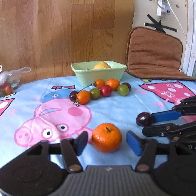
The z-distance from the camera to the orange mandarin at 106,136 is 135 millimetres.
The real width of the orange mandarin at 106,136 is roughly 39 millimetres.
By my estimate, the wooden panel at 56,32 is 368 millimetres from the camera.
The z-distance from the camera to the brown seat cushion at 154,52 is 513 millimetres.
